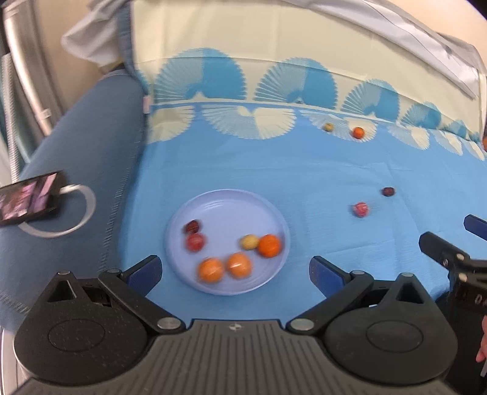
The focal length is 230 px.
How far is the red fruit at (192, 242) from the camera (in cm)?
36.8
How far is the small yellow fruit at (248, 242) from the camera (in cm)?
39.6
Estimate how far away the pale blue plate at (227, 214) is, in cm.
38.1
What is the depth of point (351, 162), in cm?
53.0
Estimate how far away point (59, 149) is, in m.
0.294
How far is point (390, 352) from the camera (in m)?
0.038
